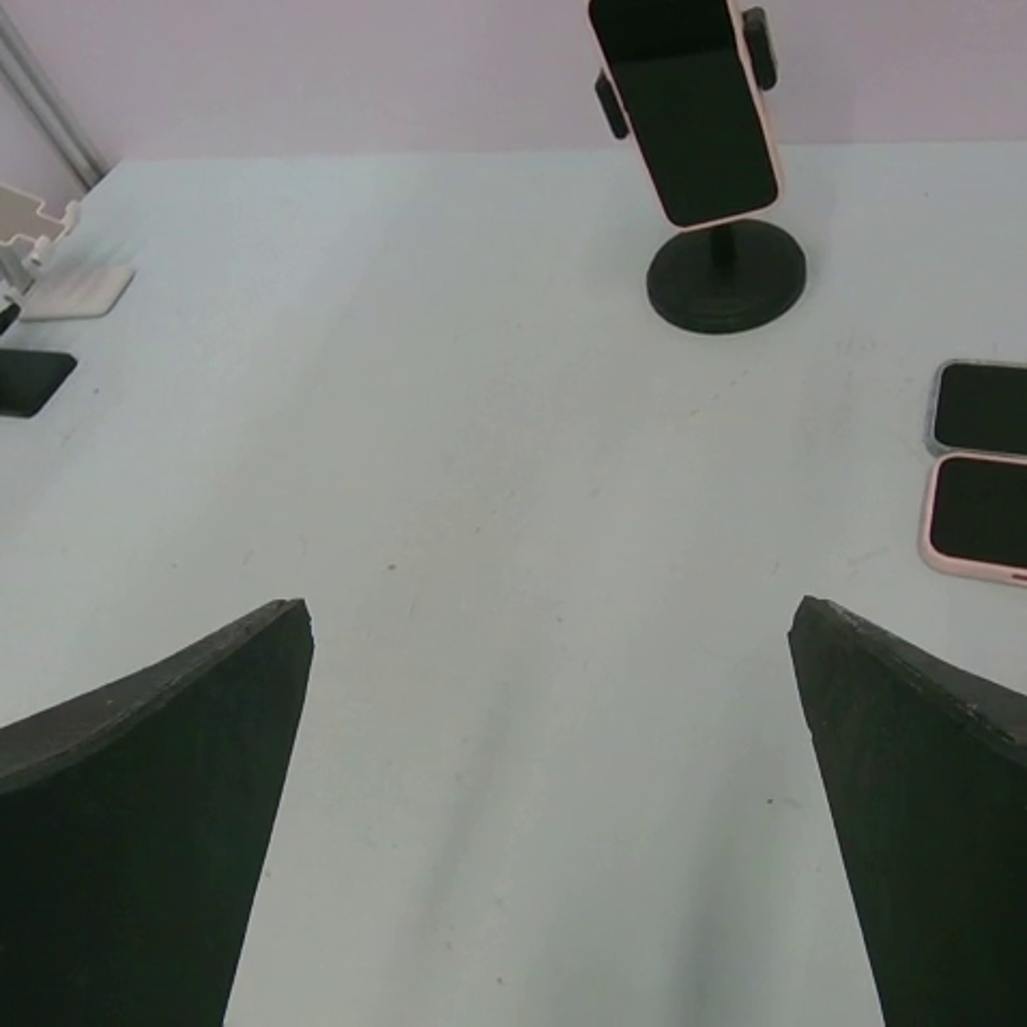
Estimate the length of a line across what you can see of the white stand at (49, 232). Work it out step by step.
Actual size ≈ 9.1 cm
Edges: (3, 272), (78, 208)
Size in the image = √((78 − 3)² + (272 − 208)²) = 99 px
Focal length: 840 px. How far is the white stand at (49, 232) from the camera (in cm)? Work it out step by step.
Depth = focal length × actual size / size in the image = 840 × 9.1 / 99 = 77.2 cm
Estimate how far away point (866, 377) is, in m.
0.523
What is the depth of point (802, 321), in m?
0.564
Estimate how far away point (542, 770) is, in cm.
42.0
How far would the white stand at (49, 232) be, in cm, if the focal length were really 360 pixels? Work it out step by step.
Depth = focal length × actual size / size in the image = 360 × 9.1 / 99 = 33.1 cm
